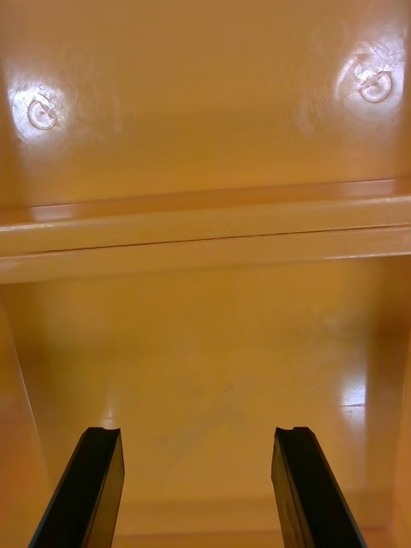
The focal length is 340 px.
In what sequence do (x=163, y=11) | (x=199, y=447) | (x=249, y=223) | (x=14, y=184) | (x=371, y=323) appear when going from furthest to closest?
(x=199, y=447) → (x=371, y=323) → (x=14, y=184) → (x=163, y=11) → (x=249, y=223)

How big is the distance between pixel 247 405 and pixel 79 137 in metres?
0.231

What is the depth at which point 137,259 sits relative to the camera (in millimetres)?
170

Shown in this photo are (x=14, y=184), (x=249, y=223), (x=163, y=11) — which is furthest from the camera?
(x=14, y=184)

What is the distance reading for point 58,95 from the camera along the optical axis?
20.9cm

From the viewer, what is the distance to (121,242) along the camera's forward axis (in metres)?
0.167

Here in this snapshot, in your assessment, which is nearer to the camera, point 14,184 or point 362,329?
point 14,184

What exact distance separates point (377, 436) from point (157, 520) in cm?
20.8

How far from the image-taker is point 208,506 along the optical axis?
11.79 inches

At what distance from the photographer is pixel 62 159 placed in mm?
219

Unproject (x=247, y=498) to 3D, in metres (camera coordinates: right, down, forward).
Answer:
(0.044, 0.200, 0.297)

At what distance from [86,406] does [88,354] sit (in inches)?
1.89

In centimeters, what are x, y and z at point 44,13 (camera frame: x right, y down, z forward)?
(-9.1, -15.3, 19.6)

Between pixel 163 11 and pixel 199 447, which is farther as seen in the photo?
pixel 199 447

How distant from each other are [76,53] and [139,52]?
3.8 cm

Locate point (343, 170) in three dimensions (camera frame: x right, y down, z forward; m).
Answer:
(0.095, -0.067, 0.220)

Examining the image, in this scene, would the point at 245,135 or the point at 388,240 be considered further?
the point at 245,135

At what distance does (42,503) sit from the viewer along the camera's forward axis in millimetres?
289

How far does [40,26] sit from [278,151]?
16.2 centimetres

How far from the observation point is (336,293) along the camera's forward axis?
24.3 centimetres

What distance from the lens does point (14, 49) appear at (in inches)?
7.94

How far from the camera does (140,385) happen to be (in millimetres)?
266

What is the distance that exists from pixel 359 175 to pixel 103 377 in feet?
0.774
